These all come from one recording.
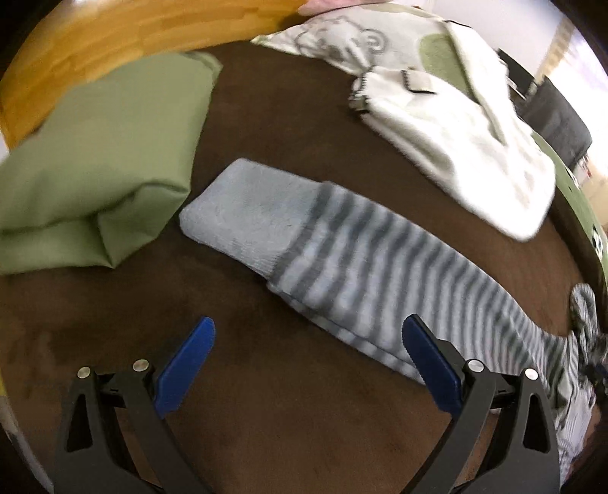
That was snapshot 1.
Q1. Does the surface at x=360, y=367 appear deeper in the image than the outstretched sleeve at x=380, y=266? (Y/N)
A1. N

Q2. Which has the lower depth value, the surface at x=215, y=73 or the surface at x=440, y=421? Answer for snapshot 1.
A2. the surface at x=440, y=421

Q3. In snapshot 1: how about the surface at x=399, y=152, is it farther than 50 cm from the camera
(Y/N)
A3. N

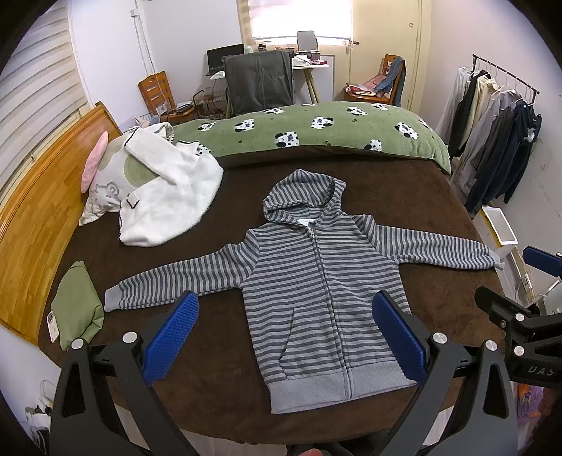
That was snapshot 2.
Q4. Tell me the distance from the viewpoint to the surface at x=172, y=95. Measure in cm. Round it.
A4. about 181 cm

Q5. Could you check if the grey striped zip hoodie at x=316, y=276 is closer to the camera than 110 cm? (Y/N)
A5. Y

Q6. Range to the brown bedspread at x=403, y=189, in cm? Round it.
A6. about 76 cm

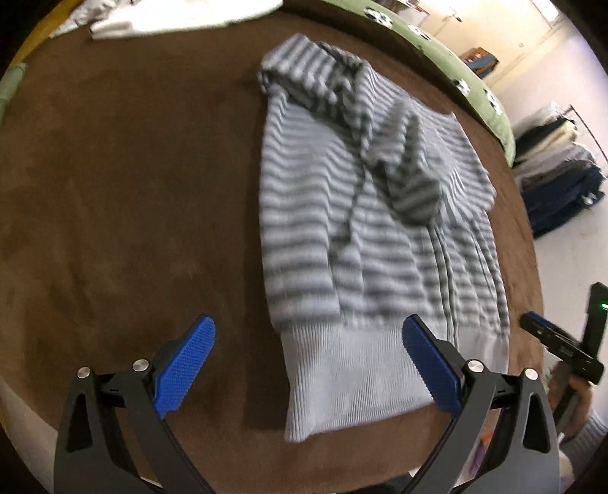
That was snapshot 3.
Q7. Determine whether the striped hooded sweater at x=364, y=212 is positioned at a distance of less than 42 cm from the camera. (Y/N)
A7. Y

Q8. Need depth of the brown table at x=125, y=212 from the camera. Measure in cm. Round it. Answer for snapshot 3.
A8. about 14 cm

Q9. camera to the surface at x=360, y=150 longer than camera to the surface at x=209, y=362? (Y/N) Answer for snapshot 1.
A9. Y

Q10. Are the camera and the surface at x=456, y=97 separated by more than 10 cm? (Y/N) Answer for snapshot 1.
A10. Y

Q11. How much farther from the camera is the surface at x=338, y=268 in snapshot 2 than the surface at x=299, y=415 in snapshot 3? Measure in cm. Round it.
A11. 46 cm

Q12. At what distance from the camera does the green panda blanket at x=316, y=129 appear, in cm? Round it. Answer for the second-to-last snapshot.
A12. about 83 cm

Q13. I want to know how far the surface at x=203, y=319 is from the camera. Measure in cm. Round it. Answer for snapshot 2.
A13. about 51 cm

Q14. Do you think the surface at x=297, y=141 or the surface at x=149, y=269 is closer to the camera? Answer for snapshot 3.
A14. the surface at x=149, y=269

